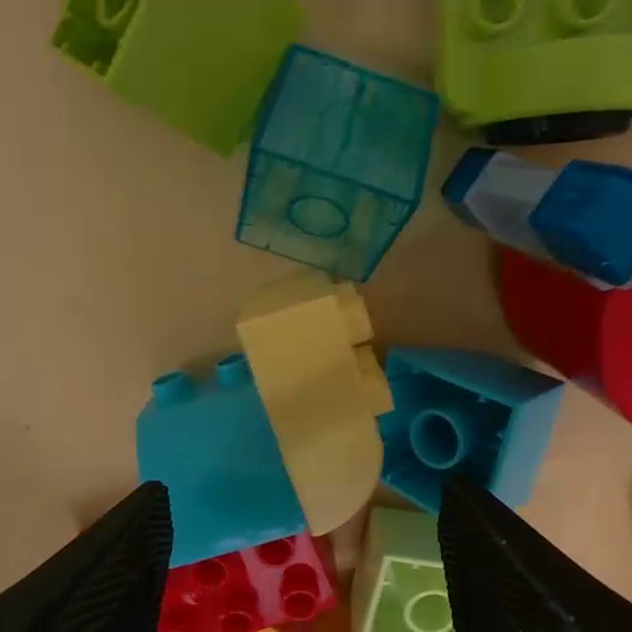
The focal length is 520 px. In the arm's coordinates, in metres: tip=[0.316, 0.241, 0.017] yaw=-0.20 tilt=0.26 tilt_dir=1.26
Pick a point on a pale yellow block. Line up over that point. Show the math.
Pale yellow block: at (316, 402)
Where the gripper would land: (305, 481)
Gap right in the image ≈ 0.002 m
Gap up in the image ≈ 0.017 m
Image right, in the arm's axes = (cos(yaw), sin(yaw)) = (cos(-0.20), sin(-0.20)) = (0.980, -0.199)
Image up, in the arm's axes = (-sin(yaw), cos(yaw)) = (0.199, 0.980)
Move = gap right × image right + gap up × image up = 0.002 × (0.980, -0.199) + 0.017 × (0.199, 0.980) = (0.005, 0.016) m
Goal = tip + move = (0.316, 0.241) + (0.005, 0.016) = (0.321, 0.257) m
Distance to move = √(0.005² + 0.016²) = 0.017 m
Lined up already (within 0.02 m)? 0.017 < 0.02, so yes
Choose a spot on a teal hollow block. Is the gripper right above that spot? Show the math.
Teal hollow block: at (465, 421)
Where the gripper would land: (305, 481)
Gap right in the image ≈ 0.035 m
Gap up in the image ≈ 0.008 m
Image right, in the arm's axes = (cos(yaw), sin(yaw)) = (cos(-0.20), sin(-0.20)) = (0.980, -0.199)
Image up, in the arm's axes = (-sin(yaw), cos(yaw)) = (0.199, 0.980)
Move = gap right × image right + gap up × image up = 0.035 × (0.980, -0.199) + 0.008 × (0.199, 0.980) = (0.036, 0.001) m
Goal = tip + move = (0.316, 0.241) + (0.036, 0.001) = (0.352, 0.242) m
Distance to move = √(0.036² + 0.001²) = 0.036 m
Lined up (within 0.02 m)? 0.036 ≥ 0.02, so no
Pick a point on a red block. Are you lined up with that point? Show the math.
Red block: at (242, 585)
Where the gripper would land: (305, 481)
Gap right in the image ≈ -0.015 m
Gap up in the image ≈ -0.033 m
Image right, in the arm's axes = (cos(yaw), sin(yaw)) = (cos(-0.20), sin(-0.20)) = (0.980, -0.199)
Image up, in the arm's axes = (-sin(yaw), cos(yaw)) = (0.199, 0.980)
Move = gap right × image right + gap up × image up = -0.015 × (0.980, -0.199) + (-0.033) × (0.199, 0.980) = (-0.021, -0.029) m
Goal = tip + move = (0.316, 0.241) + (-0.021, -0.029) = (0.295, 0.212) m
Distance to move = √((-0.021)² + (-0.029)²) = 0.036 m
Lined up (within 0.02 m)? 0.036 ≥ 0.02, so no
